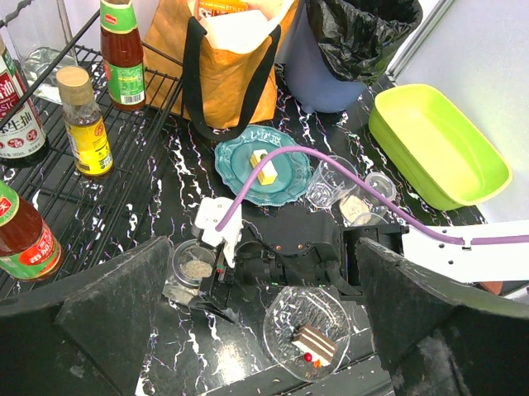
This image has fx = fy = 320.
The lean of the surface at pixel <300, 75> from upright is 6°.
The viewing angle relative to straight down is 34°.
